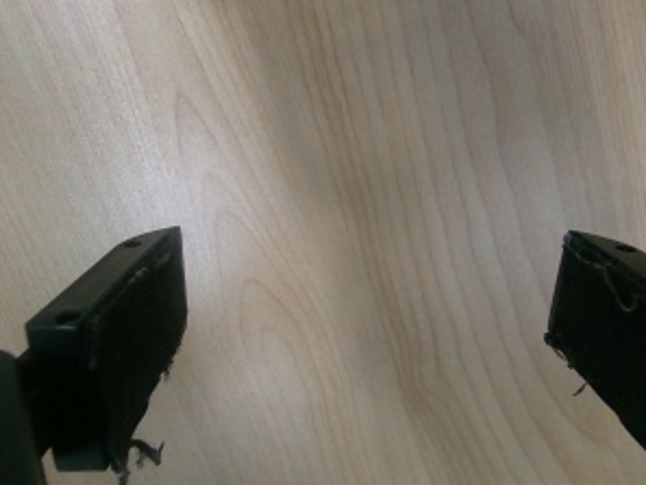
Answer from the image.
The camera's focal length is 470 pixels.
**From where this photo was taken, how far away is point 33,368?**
6.4 centimeters

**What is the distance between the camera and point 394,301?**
19.7 centimeters

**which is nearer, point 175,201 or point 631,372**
Point 631,372

